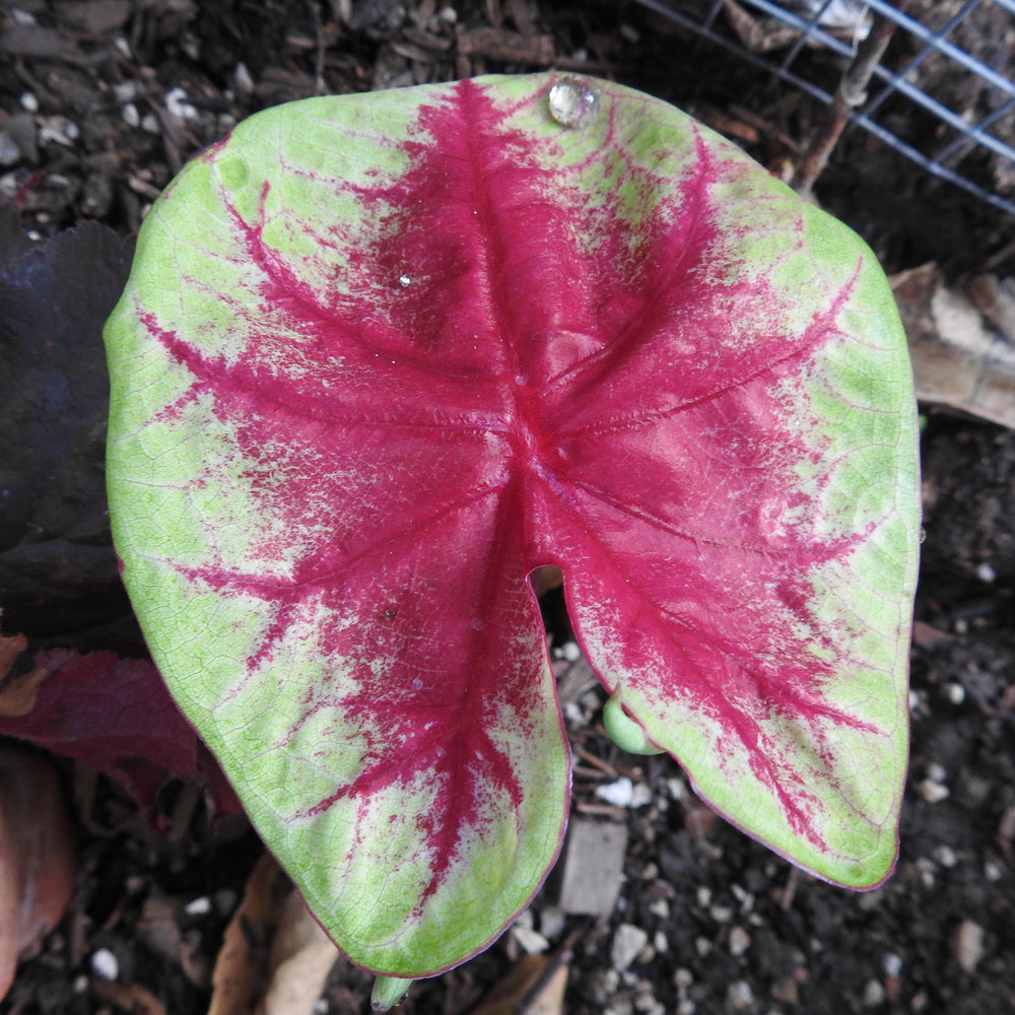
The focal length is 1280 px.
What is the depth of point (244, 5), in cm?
31.9
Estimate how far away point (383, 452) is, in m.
0.213
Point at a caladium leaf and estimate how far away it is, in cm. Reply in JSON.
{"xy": [490, 452], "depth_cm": 21.7}
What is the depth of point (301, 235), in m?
0.218
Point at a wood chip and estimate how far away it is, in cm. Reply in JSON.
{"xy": [592, 867], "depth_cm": 30.0}
